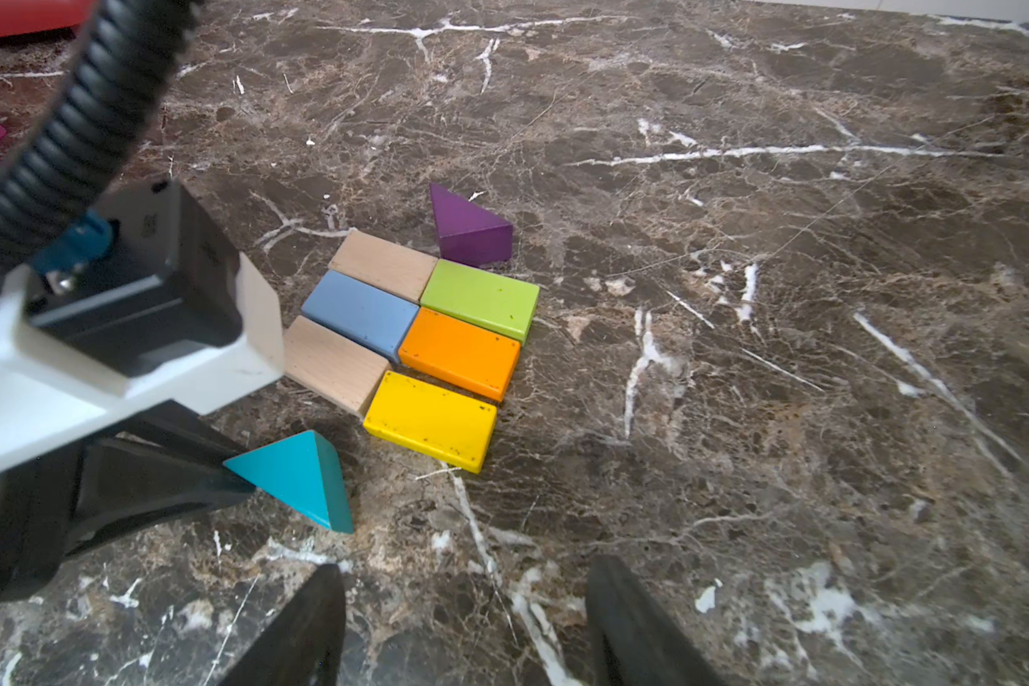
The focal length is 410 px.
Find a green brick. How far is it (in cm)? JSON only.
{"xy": [492, 301], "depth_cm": 22.2}
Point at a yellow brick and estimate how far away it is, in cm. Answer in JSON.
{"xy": [428, 418], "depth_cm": 19.6}
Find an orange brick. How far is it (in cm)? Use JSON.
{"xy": [452, 350], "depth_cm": 21.1}
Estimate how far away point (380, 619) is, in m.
0.17
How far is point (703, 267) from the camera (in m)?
0.24
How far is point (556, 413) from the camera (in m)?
0.21
